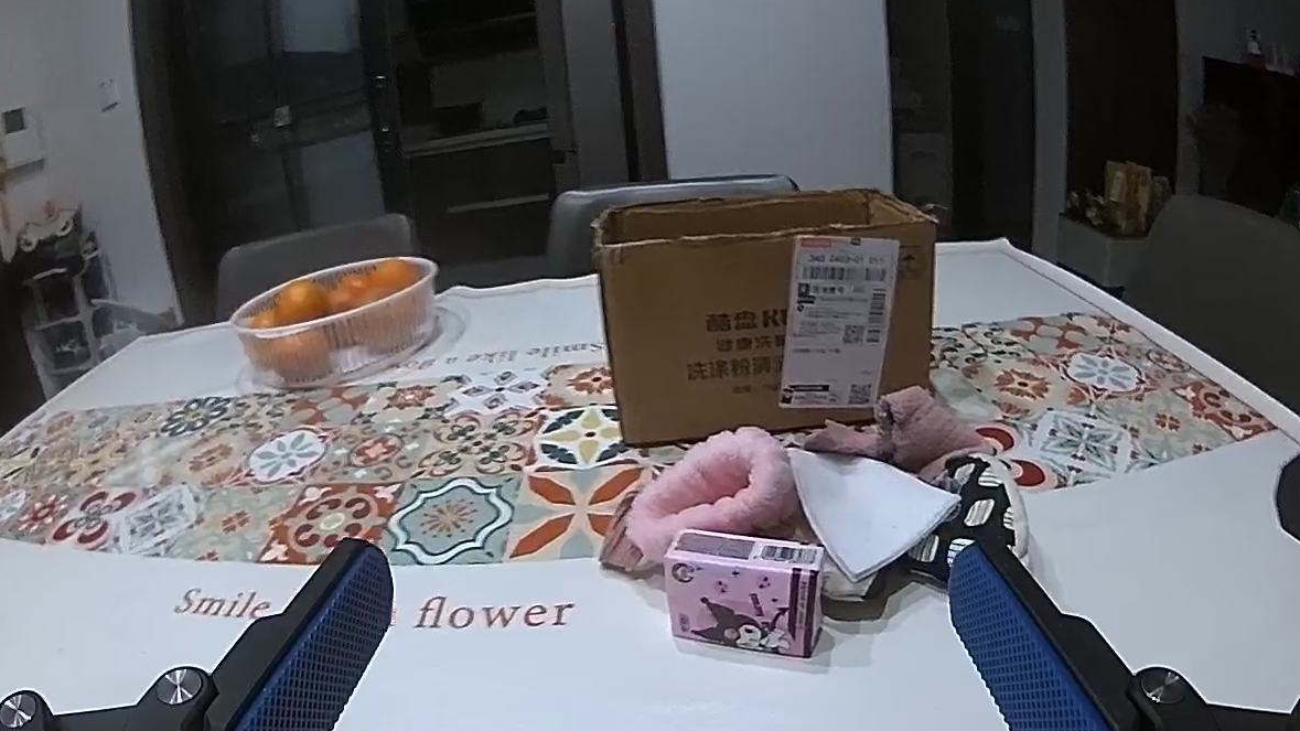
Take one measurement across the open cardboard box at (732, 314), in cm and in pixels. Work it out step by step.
Real size ≈ 23.0 cm
Opposite edges: (604, 330), (937, 291)
Apparent size = sqrt((937 - 604)^2 + (330 - 291)^2) = 335 px
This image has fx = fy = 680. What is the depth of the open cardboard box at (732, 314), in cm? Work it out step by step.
Depth = focal length * real size / apparent size = 680 * 23.0 / 335 = 46.7 cm
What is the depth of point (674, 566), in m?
0.30
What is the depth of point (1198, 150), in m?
2.19
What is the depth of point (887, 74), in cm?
155.3
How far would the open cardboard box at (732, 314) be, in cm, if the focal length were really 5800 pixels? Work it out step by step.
Depth = focal length * real size / apparent size = 5800 * 23.0 / 335 = 398.2 cm
